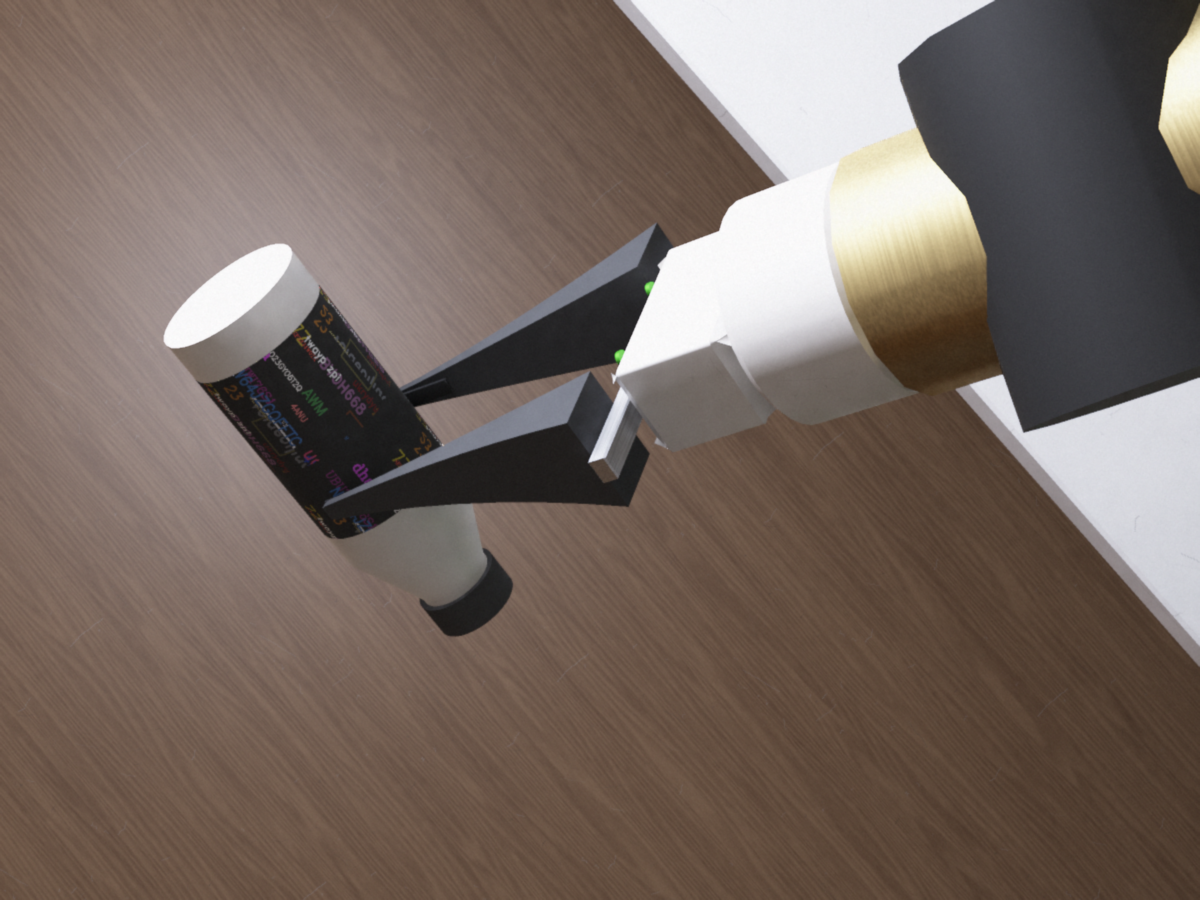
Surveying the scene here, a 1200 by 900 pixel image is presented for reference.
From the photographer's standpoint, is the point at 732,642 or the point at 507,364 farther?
the point at 732,642

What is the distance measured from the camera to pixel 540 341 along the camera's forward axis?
70.4 centimetres

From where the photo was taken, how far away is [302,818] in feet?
5.30

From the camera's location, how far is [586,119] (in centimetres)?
167.6

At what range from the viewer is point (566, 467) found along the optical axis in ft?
2.09

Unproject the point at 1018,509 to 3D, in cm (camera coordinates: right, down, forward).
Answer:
(31.7, 4.5, 165.7)

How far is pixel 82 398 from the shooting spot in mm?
1640

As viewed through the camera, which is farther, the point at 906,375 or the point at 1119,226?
the point at 906,375

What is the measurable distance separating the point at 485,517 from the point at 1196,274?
1.14 m

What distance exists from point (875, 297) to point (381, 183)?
112.2 cm

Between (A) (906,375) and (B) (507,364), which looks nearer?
(A) (906,375)

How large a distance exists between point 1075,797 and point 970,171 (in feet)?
3.80

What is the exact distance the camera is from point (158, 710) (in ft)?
5.31

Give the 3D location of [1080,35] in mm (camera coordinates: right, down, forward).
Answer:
(117, -101, 535)

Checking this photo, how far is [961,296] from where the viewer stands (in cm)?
57.1

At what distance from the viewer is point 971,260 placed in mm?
565

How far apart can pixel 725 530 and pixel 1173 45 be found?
1125mm
